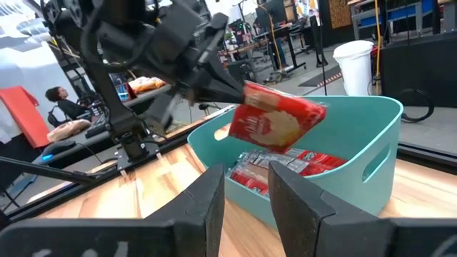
Between the basket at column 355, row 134 and the red popcorn bag at column 276, row 116, which sits closer to the tool tip? Format: JSON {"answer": "red popcorn bag"}
